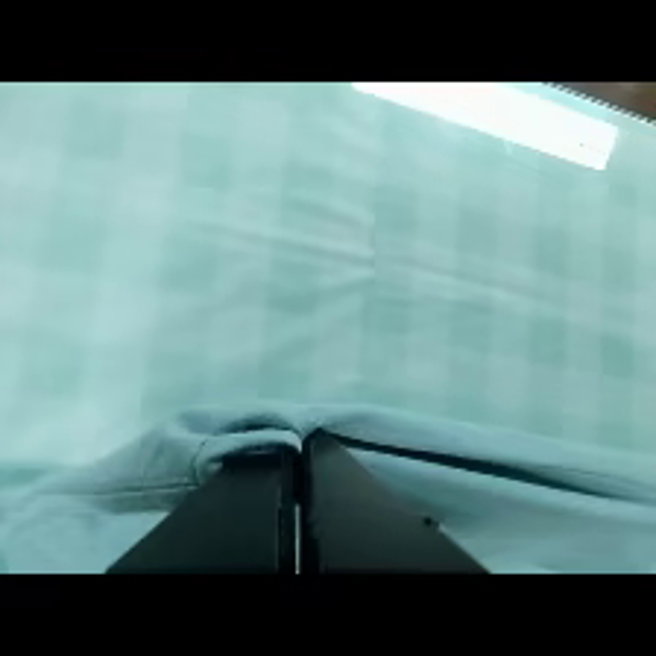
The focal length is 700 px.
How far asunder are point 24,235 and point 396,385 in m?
0.275

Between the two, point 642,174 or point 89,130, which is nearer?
point 89,130

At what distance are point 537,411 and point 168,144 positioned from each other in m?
0.351

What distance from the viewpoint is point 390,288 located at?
53.6 cm

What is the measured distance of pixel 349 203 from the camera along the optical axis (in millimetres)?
535

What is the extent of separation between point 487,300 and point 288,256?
0.563 feet

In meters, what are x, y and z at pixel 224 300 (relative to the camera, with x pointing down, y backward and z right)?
(-0.027, -0.486, -0.056)

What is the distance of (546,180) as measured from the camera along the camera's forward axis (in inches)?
23.88

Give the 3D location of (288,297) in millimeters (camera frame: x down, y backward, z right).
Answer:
(-30, -504, -12)

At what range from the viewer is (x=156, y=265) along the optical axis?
1.550ft

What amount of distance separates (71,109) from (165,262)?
115 mm

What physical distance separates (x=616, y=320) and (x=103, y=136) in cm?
44.8

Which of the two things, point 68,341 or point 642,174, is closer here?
point 68,341

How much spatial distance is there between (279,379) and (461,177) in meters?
0.233

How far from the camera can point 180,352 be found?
18.44 inches

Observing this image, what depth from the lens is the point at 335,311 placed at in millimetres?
515

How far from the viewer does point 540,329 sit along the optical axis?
58.3 centimetres

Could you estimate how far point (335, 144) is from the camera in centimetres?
53.9

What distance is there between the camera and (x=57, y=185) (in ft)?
1.484

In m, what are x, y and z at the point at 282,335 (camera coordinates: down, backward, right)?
(-0.003, -0.497, -0.016)
